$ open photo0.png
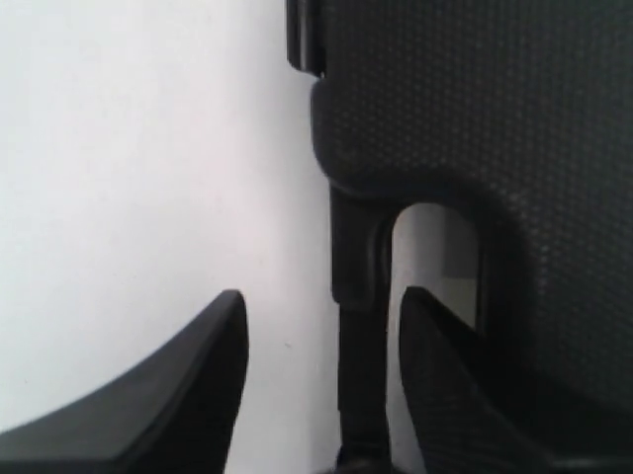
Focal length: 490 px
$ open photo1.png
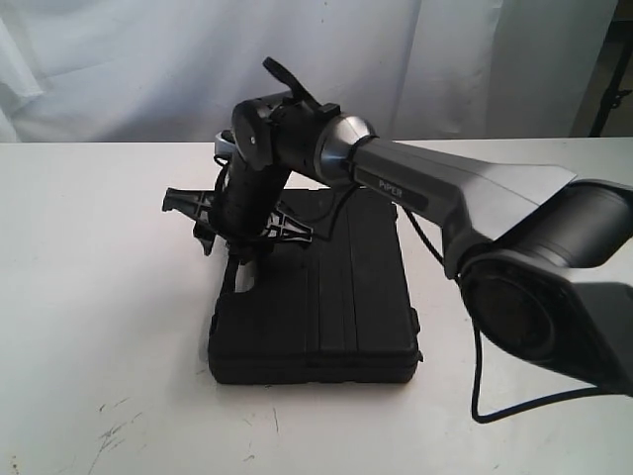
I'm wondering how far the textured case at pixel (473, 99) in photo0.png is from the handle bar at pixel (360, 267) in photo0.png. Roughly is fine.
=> ~5 cm.
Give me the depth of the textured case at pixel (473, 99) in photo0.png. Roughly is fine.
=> ~8 cm.
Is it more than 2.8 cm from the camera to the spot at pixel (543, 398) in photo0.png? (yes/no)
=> Yes.
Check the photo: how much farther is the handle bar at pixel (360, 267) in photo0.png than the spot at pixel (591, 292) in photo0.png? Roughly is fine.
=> ~4 cm.
